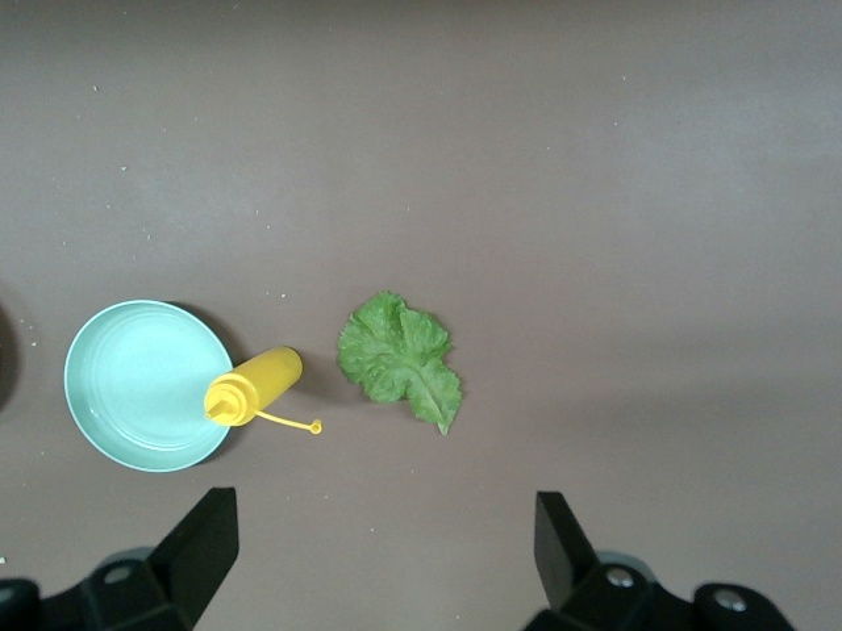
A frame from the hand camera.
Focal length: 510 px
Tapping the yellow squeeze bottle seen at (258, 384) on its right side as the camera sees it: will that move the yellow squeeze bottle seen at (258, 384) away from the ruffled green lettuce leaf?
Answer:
yes
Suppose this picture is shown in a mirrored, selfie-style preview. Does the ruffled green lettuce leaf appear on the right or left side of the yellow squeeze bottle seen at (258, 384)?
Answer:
left
